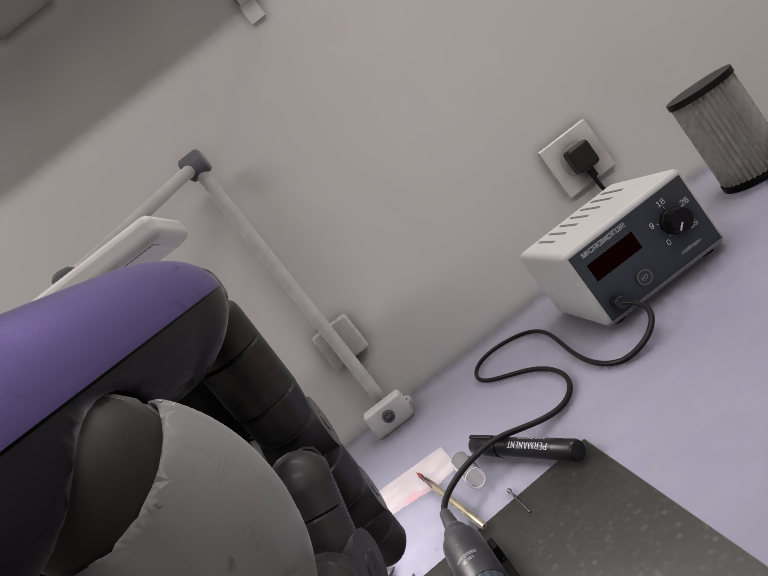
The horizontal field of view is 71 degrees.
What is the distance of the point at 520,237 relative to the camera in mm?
799

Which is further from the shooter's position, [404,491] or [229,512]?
[404,491]

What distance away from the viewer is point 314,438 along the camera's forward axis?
0.231m

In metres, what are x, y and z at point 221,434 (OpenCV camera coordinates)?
(-0.040, 0.036, 0.131)

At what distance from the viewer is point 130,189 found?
0.764m

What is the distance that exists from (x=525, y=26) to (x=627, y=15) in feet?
0.500

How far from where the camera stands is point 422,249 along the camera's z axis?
79.3 centimetres

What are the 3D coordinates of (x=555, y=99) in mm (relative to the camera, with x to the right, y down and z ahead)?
(252, -277, 787)

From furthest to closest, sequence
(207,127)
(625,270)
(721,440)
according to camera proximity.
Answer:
1. (207,127)
2. (625,270)
3. (721,440)

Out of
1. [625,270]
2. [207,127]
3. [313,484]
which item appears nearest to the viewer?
[313,484]

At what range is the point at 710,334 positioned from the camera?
42.5 cm

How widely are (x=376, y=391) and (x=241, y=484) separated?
0.628 meters

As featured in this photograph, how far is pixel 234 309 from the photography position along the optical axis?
21.7cm

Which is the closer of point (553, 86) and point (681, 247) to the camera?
point (681, 247)

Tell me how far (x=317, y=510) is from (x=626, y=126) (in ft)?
2.555

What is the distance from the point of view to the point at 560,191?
0.798 m

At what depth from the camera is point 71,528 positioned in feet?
0.344

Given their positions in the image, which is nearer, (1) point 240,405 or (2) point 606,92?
(1) point 240,405

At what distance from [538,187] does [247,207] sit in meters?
0.429

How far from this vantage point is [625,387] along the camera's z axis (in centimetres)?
44.1

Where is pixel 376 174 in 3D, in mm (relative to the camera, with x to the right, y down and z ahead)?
(-11, -166, 781)

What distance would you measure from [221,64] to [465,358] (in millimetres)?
547

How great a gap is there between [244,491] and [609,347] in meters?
0.467
